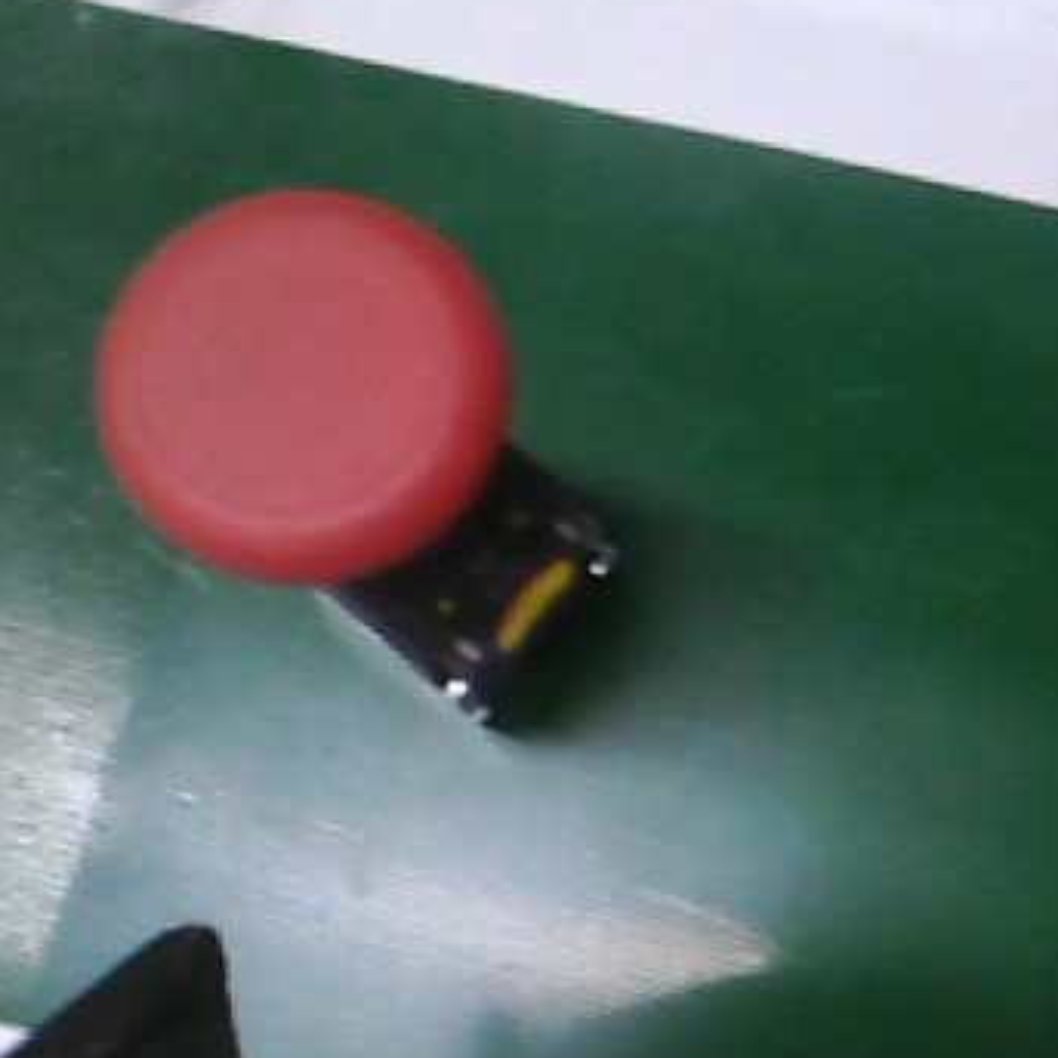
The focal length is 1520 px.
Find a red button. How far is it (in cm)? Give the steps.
Pixel: (306, 353)
Edges: (97, 387), (507, 387)
Size in pixels = 507 - 97 = 410 px
True size: about 3.8 cm
Depth = focal length * true size / size in pixels = 1520 * 3.8 / 410 = 14.1 cm
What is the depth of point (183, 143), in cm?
23.1
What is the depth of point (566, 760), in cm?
20.8
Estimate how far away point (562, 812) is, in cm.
20.7
